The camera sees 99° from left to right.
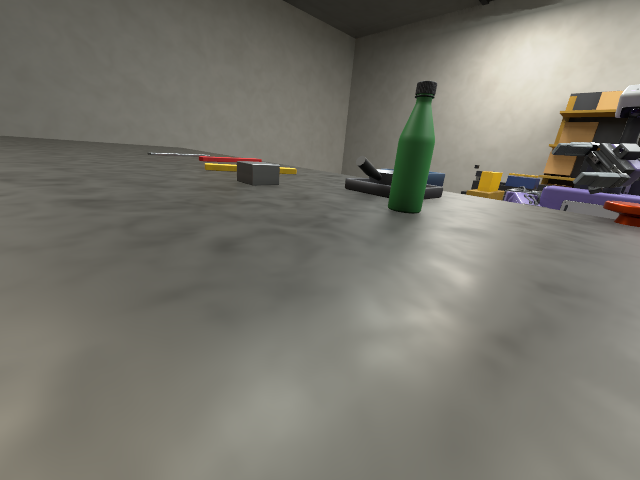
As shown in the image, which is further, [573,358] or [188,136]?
[188,136]

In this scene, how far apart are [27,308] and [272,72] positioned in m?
8.040

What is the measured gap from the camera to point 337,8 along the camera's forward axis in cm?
668.2

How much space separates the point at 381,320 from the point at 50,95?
21.705 ft

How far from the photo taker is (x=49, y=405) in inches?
3.42

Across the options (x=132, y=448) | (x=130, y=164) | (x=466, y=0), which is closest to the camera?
(x=132, y=448)

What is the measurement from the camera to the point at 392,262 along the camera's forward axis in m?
0.229

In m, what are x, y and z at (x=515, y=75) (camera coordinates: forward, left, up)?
(5.716, -4.098, 3.448)

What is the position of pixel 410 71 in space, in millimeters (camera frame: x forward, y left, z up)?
(7297, -2422, 4509)

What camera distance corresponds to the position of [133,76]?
507.6 cm

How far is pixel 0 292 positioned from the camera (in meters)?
0.142

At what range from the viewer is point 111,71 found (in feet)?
15.925

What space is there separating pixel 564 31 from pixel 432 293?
773.5 cm

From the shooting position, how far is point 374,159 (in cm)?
853.8

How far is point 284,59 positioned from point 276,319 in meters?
8.336

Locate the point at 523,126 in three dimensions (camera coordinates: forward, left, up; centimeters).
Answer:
(575.0, -429.1, 239.4)

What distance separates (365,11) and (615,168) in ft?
26.913

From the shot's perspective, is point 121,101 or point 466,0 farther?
point 466,0

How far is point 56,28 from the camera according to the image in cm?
428.5

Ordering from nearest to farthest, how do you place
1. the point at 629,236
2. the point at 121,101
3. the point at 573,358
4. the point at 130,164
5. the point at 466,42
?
the point at 573,358 < the point at 629,236 < the point at 130,164 < the point at 121,101 < the point at 466,42

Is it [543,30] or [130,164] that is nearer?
[130,164]

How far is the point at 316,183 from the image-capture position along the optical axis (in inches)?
28.23

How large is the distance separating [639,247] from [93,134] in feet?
21.993
